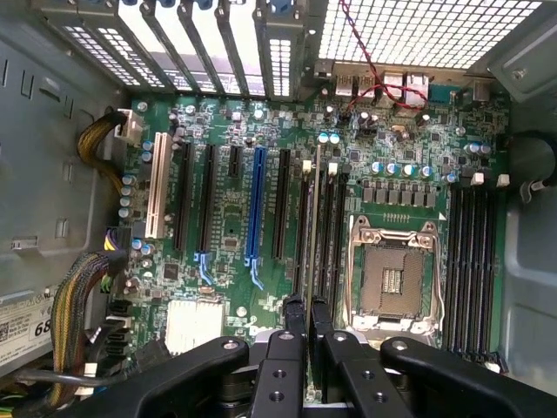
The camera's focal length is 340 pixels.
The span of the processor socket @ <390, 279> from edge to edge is 8cm.
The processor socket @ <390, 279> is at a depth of 28cm.
